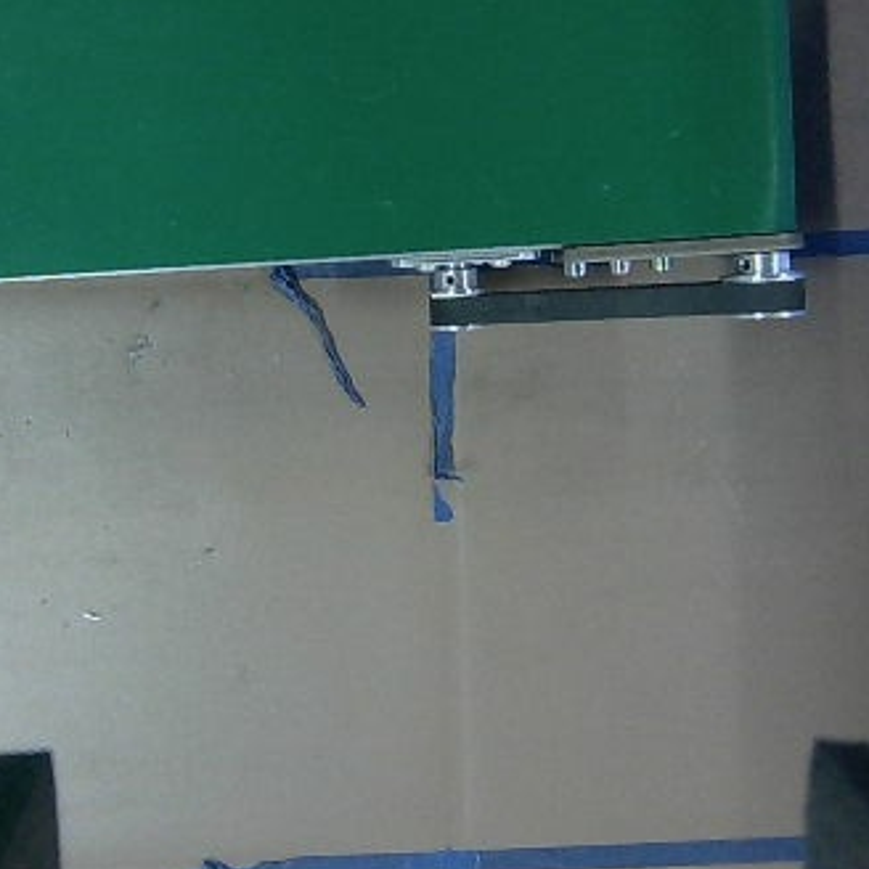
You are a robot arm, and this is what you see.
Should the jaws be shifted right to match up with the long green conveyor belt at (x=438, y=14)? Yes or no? Yes.
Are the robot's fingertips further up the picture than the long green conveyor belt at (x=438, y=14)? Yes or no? No.
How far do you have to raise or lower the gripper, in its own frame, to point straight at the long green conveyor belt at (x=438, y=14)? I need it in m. up: 0.133
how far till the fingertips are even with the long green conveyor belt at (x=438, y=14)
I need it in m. 0.255
